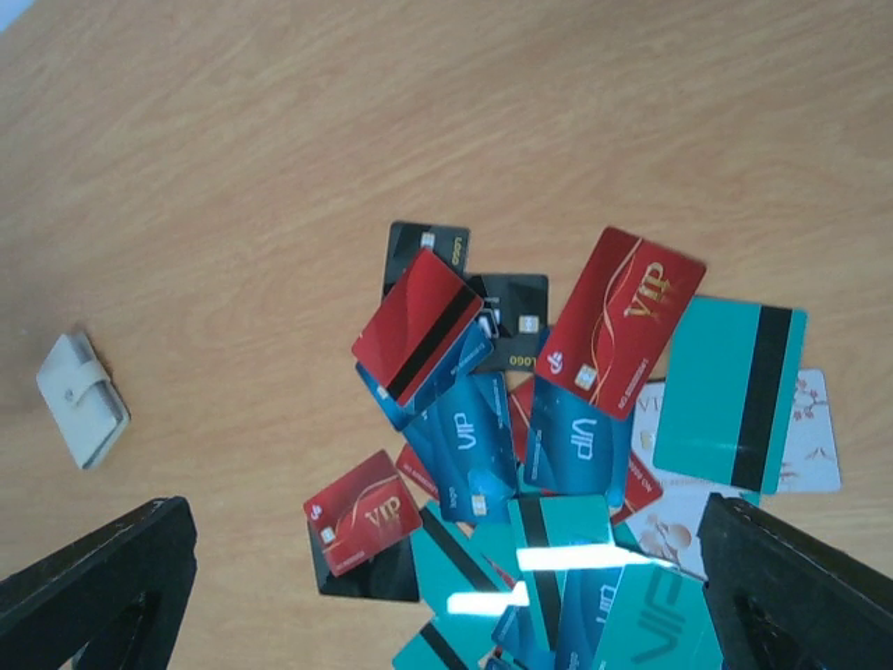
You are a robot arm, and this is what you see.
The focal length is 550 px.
the red card at (636,285) distance along gripper axis - 18.5 cm
the black VIP card at (516,299) left/right of gripper - Right
jaw tips to the black VIP card at (516,299) forward along the approach axis - 21.0 cm
